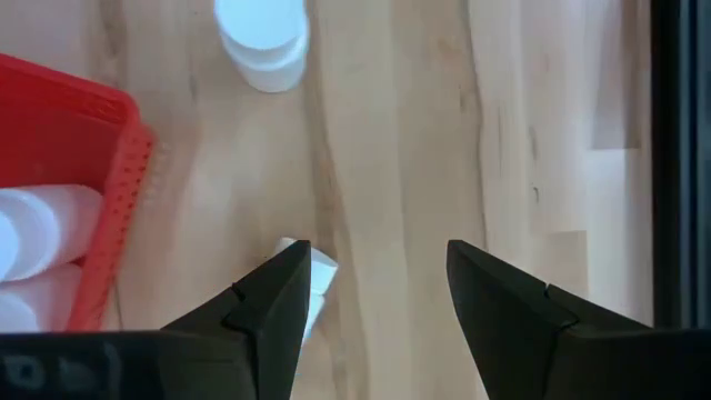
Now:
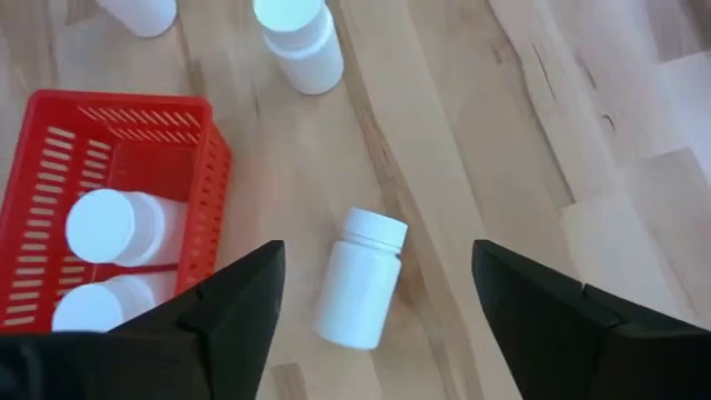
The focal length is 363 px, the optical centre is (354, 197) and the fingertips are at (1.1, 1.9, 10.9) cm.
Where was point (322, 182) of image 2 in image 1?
[256, 195]
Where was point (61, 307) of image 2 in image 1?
out of view
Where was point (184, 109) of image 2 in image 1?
[106, 100]
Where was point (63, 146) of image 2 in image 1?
out of view
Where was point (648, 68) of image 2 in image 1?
[581, 152]
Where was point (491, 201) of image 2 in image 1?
[419, 248]
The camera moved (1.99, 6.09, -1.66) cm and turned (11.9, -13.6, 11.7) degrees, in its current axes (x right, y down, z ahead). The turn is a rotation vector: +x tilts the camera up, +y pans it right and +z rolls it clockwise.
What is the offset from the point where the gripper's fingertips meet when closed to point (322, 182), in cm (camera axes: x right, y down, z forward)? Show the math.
In image 1: (256, 195)
Lens distortion: small
Corrected for the turn = (256, 195) rotated by (-11.9, 13.6, -11.7) degrees = (352, 281)
Disparity in y = 281 − 182 = 99 px
Pixels from centre = 281 − 197 = 84 px
Depth = (focal length × move down − pixels from centre × move ahead) / disparity = (363 × 6.09 − 84 × (-1.66)) / 99 = (2210.67 − (-139.44)) / 99 = 2350.11 / 99 = 23.7 cm
Right of the camera = (x − centre x) × depth / focal length = (322 − 354) × 23.7 / 363 = -2.1 cm
Down from the camera = (y − centre y) × depth / focal length = (182 − 197) × 23.7 / 363 = -1.0 cm
From the fingertips = (right, down, depth) − fingertips = (-2.1, -1.0, 23.7) − (1.1, 1.9, 10.9) = (-3.2, -2.9, 12.8) cm
Between the fingers? no
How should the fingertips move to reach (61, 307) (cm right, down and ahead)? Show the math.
In image 1: out of view, so can't triangulate
Depth by eye ≈ 16.8 cm
Right of the camera ≈ -13.8 cm
Down from the camera ≈ 5.2 cm
From the fingertips = (right, down, depth) − fingertips = (-13.8, 5.2, 16.8) − (1.1, 1.9, 10.9) = (-14.9, 3.3, 5.9) cm
Between the fingers? no
